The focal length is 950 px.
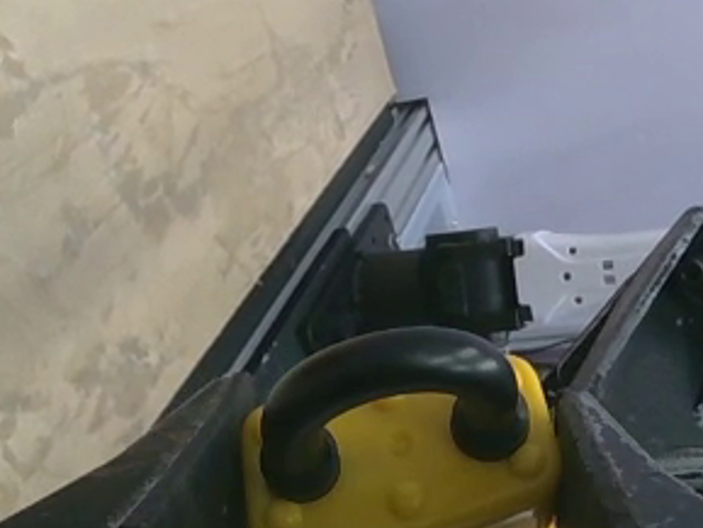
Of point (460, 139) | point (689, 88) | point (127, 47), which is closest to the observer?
point (127, 47)

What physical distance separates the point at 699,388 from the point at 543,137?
0.794 m

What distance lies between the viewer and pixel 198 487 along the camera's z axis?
10.9cm

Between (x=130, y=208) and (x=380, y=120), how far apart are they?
0.406 meters

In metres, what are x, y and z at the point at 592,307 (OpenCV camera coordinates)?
(0.171, 0.031, 0.662)

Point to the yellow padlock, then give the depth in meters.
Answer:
[402,490], 0.133 meters

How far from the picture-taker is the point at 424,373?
0.120m

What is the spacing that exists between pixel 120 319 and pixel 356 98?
1.284 ft

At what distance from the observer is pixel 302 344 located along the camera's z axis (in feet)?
2.248

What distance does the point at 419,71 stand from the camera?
37.67 inches

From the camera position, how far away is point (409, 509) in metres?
0.133

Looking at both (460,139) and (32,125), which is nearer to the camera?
(32,125)

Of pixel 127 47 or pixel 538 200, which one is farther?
pixel 538 200

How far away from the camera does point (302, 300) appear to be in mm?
685

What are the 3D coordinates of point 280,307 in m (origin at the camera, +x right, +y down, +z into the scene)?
(-0.047, 0.030, 0.661)

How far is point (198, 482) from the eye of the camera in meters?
0.109

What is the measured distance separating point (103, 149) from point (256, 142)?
167mm

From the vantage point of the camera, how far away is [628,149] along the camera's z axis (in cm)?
93.8
